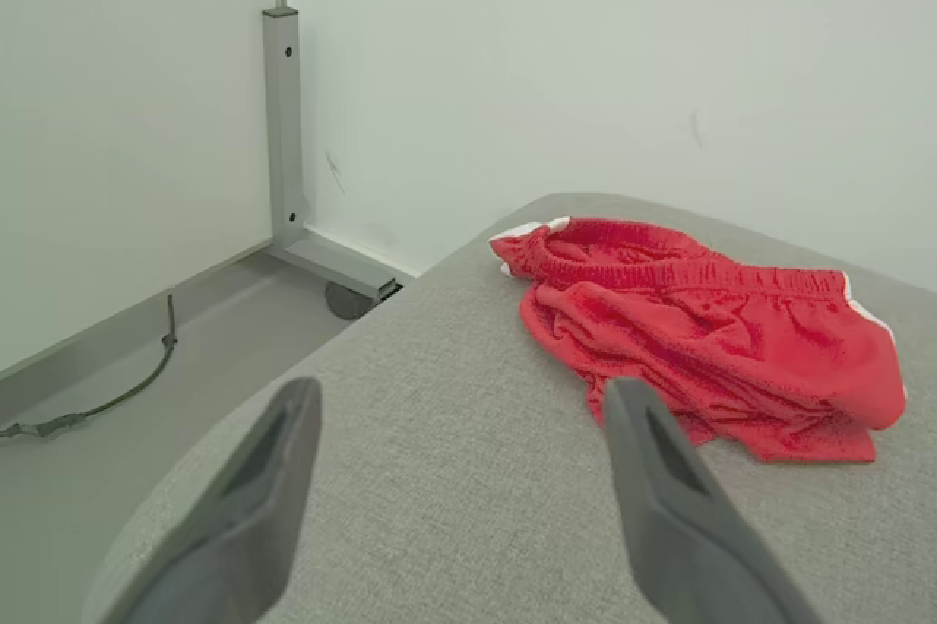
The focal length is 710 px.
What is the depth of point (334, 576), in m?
0.274
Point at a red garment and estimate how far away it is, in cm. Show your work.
Position in the image: (765, 355)
Edges: (524, 299), (904, 387)
Size in the image = √((904 − 524)² + (387 − 299)²) = 390 px
Physical size ≈ 18.1 cm
Depth = focal length × physical size / size in the image = 710 × 18.1 / 390 = 33.0 cm
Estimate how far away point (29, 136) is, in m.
0.647
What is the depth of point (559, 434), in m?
0.324
